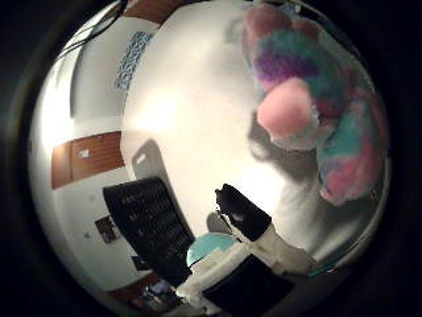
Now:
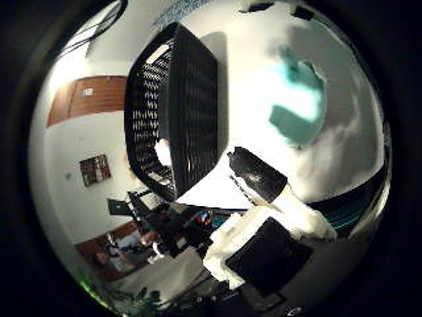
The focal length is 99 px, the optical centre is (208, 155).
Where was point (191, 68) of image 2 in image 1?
[145, 236]
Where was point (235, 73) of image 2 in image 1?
[183, 204]
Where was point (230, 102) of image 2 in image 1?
[190, 227]
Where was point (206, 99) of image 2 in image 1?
[169, 239]
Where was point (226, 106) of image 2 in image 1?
[189, 228]
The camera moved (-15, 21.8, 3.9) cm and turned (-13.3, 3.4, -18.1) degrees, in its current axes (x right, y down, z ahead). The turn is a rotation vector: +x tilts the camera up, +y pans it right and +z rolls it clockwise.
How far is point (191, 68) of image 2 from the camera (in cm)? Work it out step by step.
In image 1: (145, 236)
Lens distortion: too large to triangulate
Depth ≈ 12.2 cm
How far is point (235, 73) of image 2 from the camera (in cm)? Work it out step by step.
In image 1: (183, 204)
Lens distortion: too large to triangulate
Depth ≈ 17.4 cm
